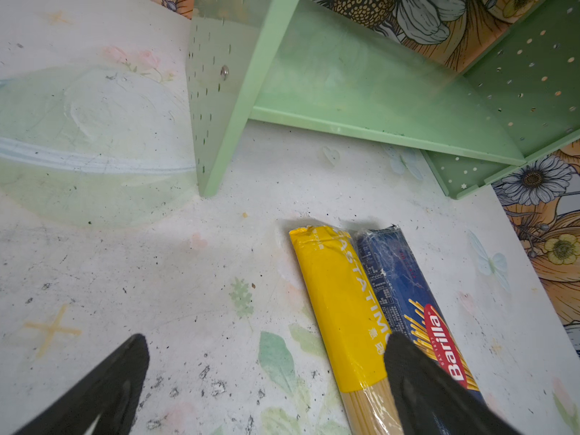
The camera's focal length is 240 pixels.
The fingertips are 13 centimeters off the tabletop.
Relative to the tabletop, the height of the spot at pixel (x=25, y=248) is 0 centimeters.
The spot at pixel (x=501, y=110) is 14 centimeters above the tabletop.
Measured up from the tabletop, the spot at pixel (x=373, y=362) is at 3 centimeters.
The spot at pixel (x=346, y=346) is 3 centimeters above the tabletop.
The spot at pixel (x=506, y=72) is 17 centimeters above the tabletop.
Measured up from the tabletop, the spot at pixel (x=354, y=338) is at 3 centimeters.
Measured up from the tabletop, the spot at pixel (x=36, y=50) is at 0 centimeters.
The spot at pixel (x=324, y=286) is 3 centimeters above the tabletop.
